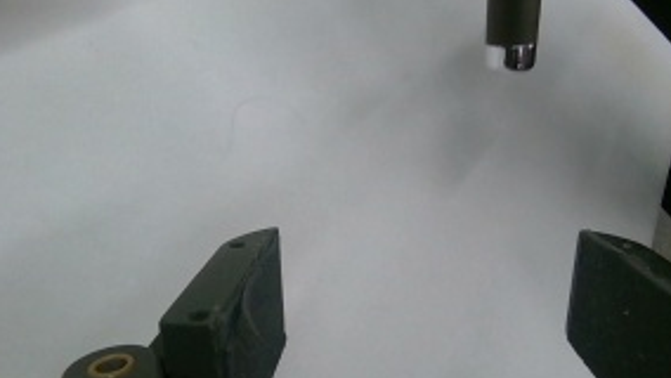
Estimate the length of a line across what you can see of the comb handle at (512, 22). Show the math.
Real size ≈ 1.7 cm
Edge pixels: (488, 21), (537, 24)
Size in pixels = √((537 - 488)² + (24 - 21)²) = 49 px
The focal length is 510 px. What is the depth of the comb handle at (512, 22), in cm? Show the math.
Distance from the camera = focal length · real size / size in pixels = 510 · 1.7 / 49 = 17.7 cm
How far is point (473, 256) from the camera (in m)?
0.223
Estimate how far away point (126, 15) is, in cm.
18.5
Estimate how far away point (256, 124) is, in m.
0.194
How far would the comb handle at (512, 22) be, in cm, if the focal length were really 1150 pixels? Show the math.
Distance from the camera = focal length · real size / size in pixels = 1150 · 1.7 / 49 = 39.9 cm
